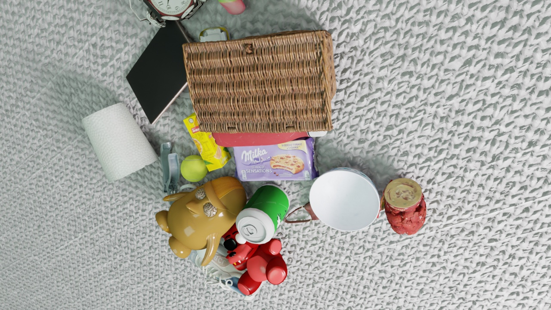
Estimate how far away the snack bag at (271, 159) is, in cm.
87.2
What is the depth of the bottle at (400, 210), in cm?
79.6
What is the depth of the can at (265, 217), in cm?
89.2
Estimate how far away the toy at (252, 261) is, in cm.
98.1
